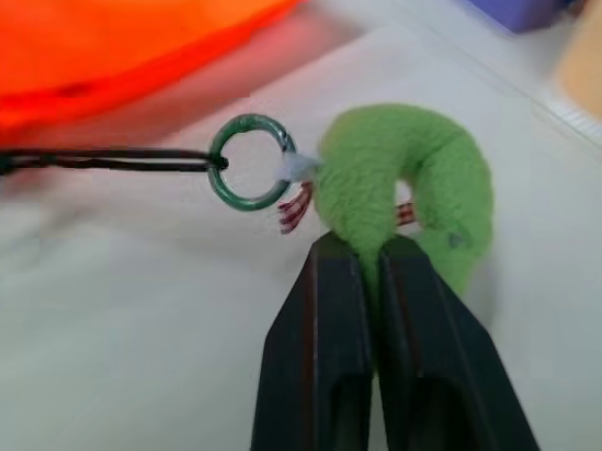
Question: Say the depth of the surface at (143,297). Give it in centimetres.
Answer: About 12.7 cm

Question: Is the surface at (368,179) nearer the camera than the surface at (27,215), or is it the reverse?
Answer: The surface at (368,179)

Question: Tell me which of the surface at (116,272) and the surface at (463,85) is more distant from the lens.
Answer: The surface at (463,85)

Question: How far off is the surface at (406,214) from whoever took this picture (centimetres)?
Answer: About 10.7 cm

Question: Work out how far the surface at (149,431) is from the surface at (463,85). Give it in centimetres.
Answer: About 23.5 cm

